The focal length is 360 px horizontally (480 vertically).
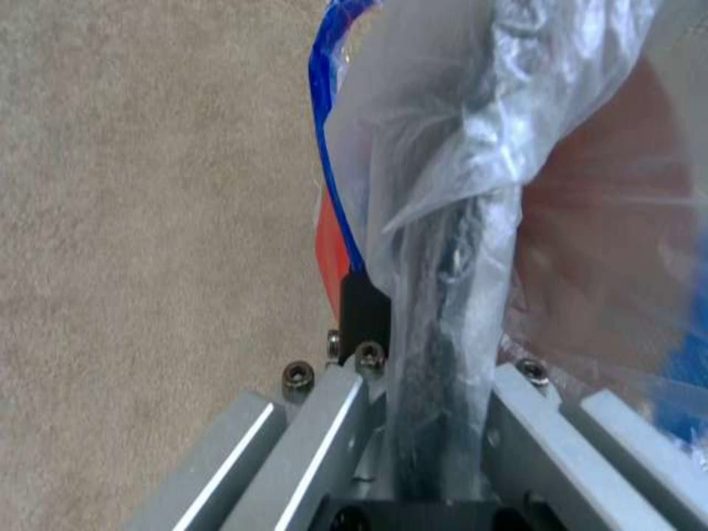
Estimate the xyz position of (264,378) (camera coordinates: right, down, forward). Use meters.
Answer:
(-0.105, 0.101, 0.426)

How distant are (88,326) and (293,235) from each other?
23.1 centimetres

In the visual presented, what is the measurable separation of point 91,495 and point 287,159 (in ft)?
1.133

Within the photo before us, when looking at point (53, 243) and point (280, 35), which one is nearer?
point (53, 243)

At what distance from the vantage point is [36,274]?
371mm

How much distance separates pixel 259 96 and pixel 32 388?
1.107ft

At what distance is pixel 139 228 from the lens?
400 mm

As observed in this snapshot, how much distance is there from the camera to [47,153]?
38.0 cm

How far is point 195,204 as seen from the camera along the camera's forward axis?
417 millimetres

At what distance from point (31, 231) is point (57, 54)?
0.147 metres

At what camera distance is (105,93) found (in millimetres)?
398

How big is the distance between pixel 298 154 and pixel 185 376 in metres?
0.237

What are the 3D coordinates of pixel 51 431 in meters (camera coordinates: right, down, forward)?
(-0.309, 0.128, 0.365)

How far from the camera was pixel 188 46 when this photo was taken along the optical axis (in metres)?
0.424

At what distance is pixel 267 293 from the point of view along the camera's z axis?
43.2cm

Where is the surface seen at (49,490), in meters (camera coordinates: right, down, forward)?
(-0.308, 0.172, 0.362)

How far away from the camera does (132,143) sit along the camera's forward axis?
40.3cm

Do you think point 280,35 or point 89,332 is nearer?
point 89,332

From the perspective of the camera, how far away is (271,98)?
1.466ft

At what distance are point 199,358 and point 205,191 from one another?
14.5 cm
